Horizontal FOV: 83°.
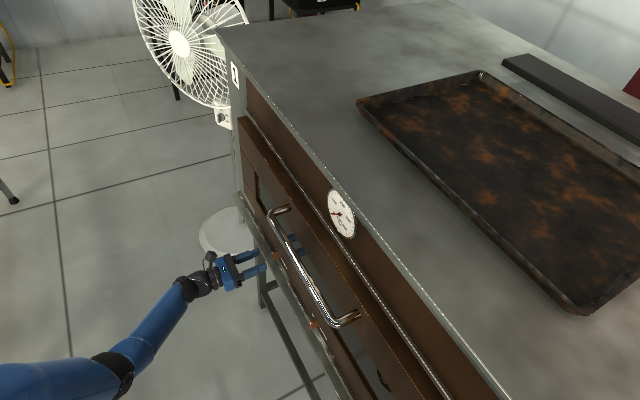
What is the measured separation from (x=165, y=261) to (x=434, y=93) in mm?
1935

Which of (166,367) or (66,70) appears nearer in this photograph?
(166,367)

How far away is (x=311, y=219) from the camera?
748 mm

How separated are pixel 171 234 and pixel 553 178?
2199mm

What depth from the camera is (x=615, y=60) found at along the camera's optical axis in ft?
7.756

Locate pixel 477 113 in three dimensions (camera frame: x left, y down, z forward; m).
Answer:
(-0.334, -0.183, 0.764)

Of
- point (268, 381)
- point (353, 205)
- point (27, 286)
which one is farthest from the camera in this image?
point (27, 286)

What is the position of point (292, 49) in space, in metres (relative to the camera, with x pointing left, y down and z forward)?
(0.068, -0.375, 0.898)

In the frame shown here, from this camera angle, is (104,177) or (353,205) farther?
(104,177)

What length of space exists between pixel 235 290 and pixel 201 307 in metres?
0.205

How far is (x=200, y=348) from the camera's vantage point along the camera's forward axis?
1.869 meters

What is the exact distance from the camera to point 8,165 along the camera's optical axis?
2621mm

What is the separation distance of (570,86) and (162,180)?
2.513 meters

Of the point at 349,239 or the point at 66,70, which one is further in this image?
the point at 66,70

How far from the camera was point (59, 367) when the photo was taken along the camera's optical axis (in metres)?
0.552

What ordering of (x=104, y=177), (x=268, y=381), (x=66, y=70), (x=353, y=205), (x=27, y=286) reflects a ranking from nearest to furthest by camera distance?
(x=353, y=205) → (x=268, y=381) → (x=27, y=286) → (x=104, y=177) → (x=66, y=70)

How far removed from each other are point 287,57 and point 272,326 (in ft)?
5.027

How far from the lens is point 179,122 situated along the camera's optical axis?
3.135 metres

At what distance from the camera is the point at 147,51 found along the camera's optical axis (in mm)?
3934

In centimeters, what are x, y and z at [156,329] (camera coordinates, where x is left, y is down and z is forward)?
(38.2, 30.3, 84.3)

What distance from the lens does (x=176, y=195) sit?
2.564 meters

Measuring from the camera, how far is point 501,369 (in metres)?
0.406

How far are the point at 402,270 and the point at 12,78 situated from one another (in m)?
4.323
